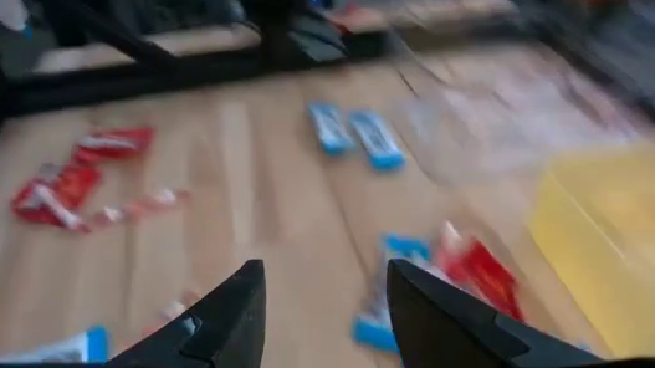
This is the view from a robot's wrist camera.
- If the gripper sweeps from the far right of the camera view to the far left, does it pass the red packet located at (114, 144) after or before passing its current position?
= after
- If a spotlight crossed the photo starting at the left edge, would it light the smooth translucent yellow plastic tray located at (619, 264) before or after lighting the centre?
= after
- Between saying the red packet located at (114, 144) is on the photo's right and saying it is on the photo's left, which is the mistake, the second or the first?
= the first
